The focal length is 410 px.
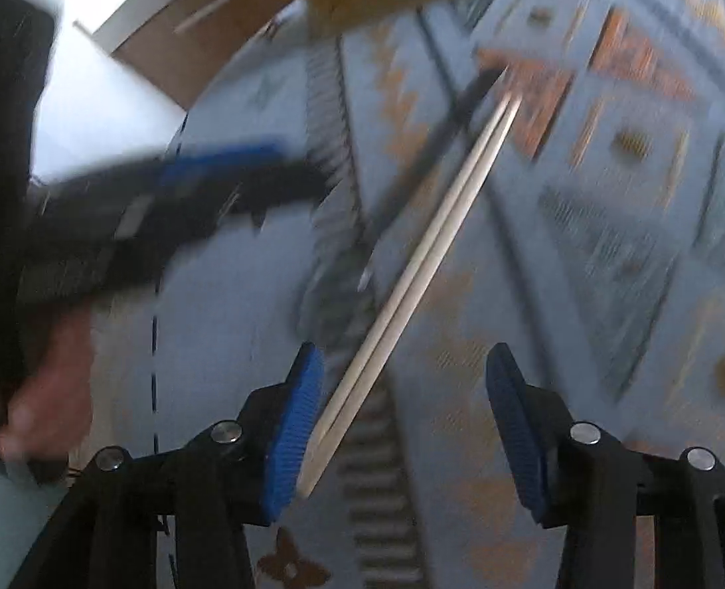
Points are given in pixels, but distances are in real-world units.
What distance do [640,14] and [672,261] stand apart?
0.146 meters

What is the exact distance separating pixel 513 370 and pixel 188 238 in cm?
9.5

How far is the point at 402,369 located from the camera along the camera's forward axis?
161mm

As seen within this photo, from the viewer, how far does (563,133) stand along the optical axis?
152 millimetres

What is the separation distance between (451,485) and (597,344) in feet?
0.242

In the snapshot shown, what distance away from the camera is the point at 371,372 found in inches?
6.56

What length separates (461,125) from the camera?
180 millimetres

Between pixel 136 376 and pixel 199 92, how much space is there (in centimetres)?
53.7

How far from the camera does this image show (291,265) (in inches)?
8.21

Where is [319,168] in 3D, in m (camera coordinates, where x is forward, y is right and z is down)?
(0.135, -0.015, -0.043)

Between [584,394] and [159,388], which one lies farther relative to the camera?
[159,388]

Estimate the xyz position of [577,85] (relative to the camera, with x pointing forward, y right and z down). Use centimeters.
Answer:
(15.4, 9.9, -9.7)

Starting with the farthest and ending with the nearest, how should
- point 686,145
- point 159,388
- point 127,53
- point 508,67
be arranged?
point 127,53
point 159,388
point 508,67
point 686,145

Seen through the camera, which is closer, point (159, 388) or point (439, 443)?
point (439, 443)

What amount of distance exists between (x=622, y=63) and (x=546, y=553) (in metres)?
0.216

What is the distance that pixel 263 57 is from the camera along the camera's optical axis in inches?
11.97

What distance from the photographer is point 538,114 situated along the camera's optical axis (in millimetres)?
161

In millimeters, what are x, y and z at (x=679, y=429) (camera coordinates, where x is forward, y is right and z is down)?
(102, 104, 49)

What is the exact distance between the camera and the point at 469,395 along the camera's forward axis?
145 mm

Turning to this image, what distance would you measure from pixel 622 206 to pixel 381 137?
0.126m

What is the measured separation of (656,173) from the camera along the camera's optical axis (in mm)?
126

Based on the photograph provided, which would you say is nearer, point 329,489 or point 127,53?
point 329,489

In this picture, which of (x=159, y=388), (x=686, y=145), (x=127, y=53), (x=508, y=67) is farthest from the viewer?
(x=127, y=53)
